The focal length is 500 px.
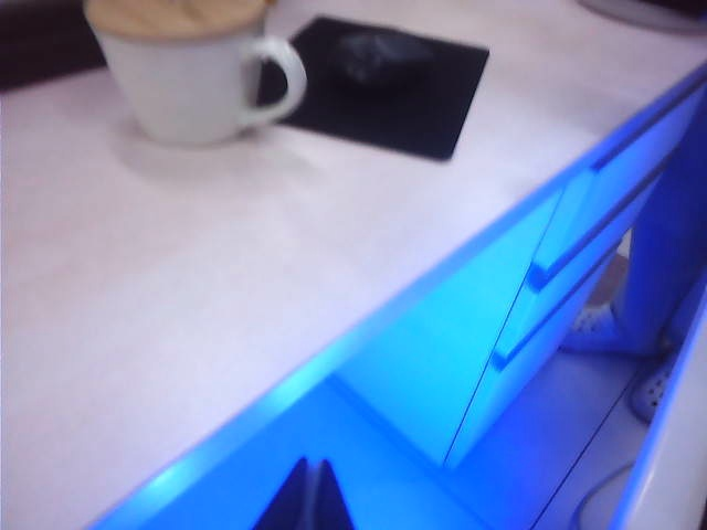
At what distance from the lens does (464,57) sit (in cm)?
47.3

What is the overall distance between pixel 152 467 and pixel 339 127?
26.0 cm

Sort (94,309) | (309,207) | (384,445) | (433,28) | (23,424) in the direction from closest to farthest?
(23,424)
(94,309)
(309,207)
(433,28)
(384,445)

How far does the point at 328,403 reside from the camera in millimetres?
1096

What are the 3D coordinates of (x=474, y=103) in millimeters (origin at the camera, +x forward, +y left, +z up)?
(410, -91, 133)

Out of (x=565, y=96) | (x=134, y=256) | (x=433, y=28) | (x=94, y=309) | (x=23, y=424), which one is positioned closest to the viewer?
(x=23, y=424)

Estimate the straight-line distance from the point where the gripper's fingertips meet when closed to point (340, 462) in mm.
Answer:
980

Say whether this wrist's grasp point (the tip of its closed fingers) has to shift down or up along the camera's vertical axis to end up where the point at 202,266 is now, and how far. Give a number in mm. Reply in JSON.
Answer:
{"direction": "up", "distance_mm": 38}

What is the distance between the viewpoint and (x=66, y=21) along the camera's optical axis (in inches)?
14.89

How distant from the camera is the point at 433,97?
0.41m

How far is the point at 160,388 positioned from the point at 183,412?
0.02 m

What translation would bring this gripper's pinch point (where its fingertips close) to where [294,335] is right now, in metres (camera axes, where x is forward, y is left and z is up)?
(0.135, 0.022, 0.006)

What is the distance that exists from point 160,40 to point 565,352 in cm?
118.6

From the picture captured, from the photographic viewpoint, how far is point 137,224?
0.28 metres

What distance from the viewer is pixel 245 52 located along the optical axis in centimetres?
29.4

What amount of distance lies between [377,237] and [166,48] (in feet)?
0.51

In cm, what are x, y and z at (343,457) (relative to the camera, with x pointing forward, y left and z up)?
(101.3, 4.0, -38.6)

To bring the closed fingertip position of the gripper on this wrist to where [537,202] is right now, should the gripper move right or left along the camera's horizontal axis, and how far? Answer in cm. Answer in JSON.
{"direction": "right", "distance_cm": 12.9}

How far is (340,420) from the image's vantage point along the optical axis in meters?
1.07

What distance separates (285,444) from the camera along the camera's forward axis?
3.375 ft

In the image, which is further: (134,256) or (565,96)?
(565,96)

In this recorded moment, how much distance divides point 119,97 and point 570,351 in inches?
45.62

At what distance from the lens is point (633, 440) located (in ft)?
3.57

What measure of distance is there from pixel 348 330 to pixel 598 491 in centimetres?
98.7

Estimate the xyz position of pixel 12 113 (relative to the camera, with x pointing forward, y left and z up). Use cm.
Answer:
(34.8, 24.3, 10.6)

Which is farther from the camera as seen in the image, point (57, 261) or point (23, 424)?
point (57, 261)

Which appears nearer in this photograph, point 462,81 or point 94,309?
point 94,309
